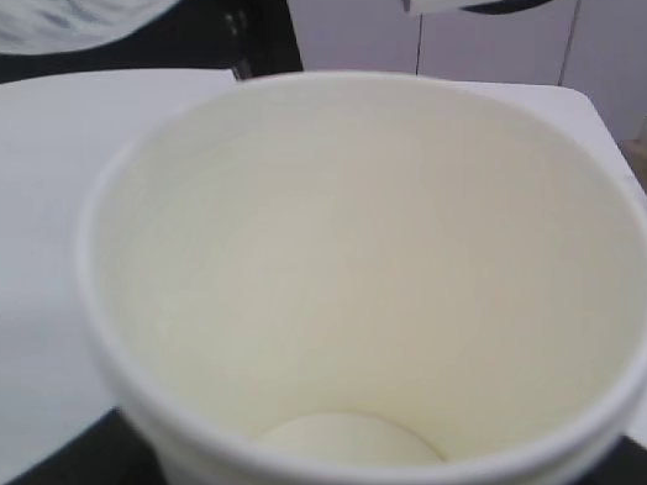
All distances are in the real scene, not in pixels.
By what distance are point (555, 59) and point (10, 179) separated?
1.721 m

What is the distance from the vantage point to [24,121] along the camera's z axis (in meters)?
0.548

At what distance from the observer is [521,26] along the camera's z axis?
1.752 metres

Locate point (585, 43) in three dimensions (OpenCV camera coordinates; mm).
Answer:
(782, -593, 1803)

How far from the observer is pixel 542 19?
5.730 ft

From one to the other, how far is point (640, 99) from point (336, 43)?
0.989 m

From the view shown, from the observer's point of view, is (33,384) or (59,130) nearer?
(33,384)

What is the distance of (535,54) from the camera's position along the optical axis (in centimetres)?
180.3

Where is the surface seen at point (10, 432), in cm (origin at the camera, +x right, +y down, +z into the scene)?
(-13.6, 8.3, 27.1)

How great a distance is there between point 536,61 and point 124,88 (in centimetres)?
151.6

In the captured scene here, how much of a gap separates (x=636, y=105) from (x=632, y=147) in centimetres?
14.6

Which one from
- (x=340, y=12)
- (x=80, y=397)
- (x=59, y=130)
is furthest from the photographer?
(x=340, y=12)

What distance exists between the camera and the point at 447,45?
5.768 ft

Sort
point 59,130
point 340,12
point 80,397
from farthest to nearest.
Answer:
1. point 340,12
2. point 59,130
3. point 80,397

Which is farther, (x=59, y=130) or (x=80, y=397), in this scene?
(x=59, y=130)

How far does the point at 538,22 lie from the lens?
1752 mm

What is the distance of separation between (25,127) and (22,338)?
0.285m

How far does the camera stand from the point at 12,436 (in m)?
0.270

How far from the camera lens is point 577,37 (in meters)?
1.789

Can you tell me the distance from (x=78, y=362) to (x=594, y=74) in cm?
191.0

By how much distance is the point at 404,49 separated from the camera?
1740 mm

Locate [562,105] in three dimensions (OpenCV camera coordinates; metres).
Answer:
(0.224, -0.129, 0.567)
